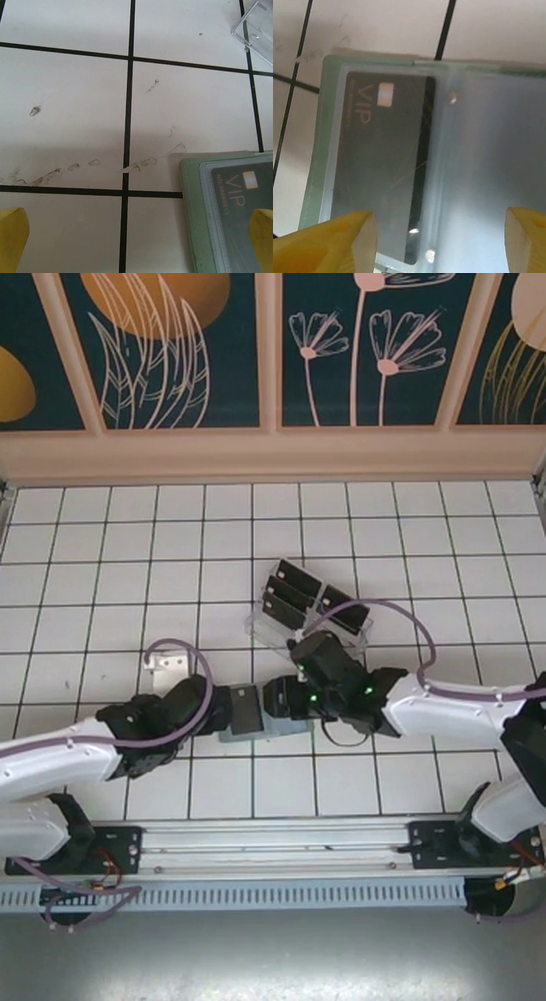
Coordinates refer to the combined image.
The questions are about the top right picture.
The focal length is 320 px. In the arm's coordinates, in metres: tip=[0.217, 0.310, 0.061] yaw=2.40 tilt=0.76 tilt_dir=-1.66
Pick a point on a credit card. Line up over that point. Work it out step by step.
Credit card: pixel (376, 153)
Going straight down, the gripper lands at: (496, 200)
Offset right in the picture ≈ -0.058 m
Offset up in the picture ≈ 0.020 m
Picture right, in the arm's axes = (cos(yaw), sin(yaw)) = (cos(2.40), sin(2.40)) = (-0.737, 0.675)
Picture up, in the arm's axes = (-sin(yaw), cos(yaw)) = (-0.675, -0.737)
Move = offset right * picture right + offset up * picture up = -0.058 * (-0.737, 0.675) + 0.020 * (-0.675, -0.737) = (0.029, -0.054) m
Goal = tip + move = (0.217, 0.310) + (0.029, -0.054) = (0.246, 0.256) m
Distance to move = sqrt(0.029^2 + (-0.054)^2) = 0.061 m
Already lined up (within 0.02 m)? 0.061 >= 0.02, so no
